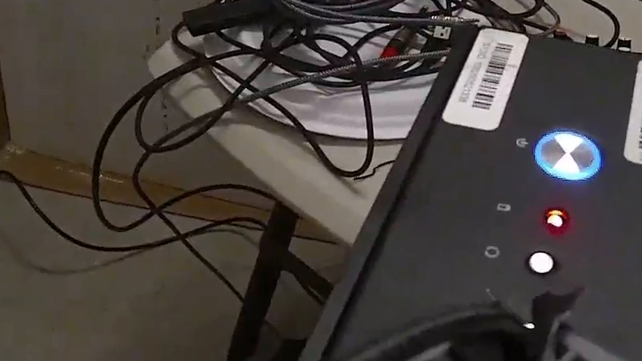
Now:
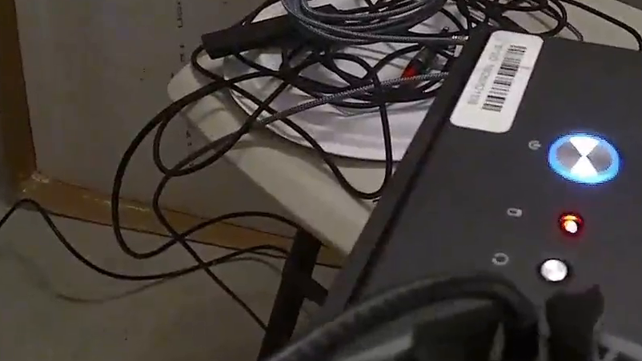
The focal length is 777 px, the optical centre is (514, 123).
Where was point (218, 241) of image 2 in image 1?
[195, 213]
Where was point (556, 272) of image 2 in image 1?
[543, 264]
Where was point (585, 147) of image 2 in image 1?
[569, 145]
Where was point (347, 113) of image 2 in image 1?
[327, 92]
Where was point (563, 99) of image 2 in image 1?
[548, 98]
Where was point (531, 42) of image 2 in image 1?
[515, 38]
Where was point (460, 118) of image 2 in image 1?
[451, 116]
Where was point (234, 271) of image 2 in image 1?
[211, 242]
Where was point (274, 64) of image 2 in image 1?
[256, 42]
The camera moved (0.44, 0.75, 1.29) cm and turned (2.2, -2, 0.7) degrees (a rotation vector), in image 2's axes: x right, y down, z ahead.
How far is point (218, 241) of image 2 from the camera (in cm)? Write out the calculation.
In image 1: (195, 213)
Lens distortion: too large to triangulate
Depth: about 105.6 cm
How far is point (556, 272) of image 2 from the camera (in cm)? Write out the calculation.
In image 1: (543, 264)
Lens distortion: small
With the camera's turn undone = (543, 264) rotated by (-2.2, 2, -0.7) degrees = (572, 295)
Shift in y = 295 - 272 = 23 px
Pixels from centre = 295 - 123 = 172 px
Depth = (focal length * move down - pixels from centre * move ahead) / shift = (777 * 0.75 - 172 * 1.29) / 23 = (582.75 - 221.88) / 23 = 360.87 / 23 = 15.7 cm
